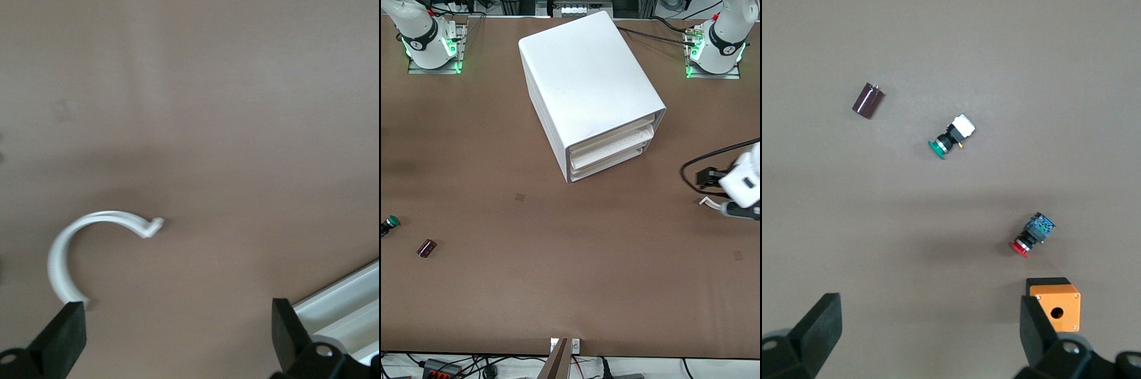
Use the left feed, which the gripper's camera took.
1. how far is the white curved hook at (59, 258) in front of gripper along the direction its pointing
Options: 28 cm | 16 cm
28 cm
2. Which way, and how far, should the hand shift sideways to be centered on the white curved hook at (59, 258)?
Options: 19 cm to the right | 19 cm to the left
19 cm to the left
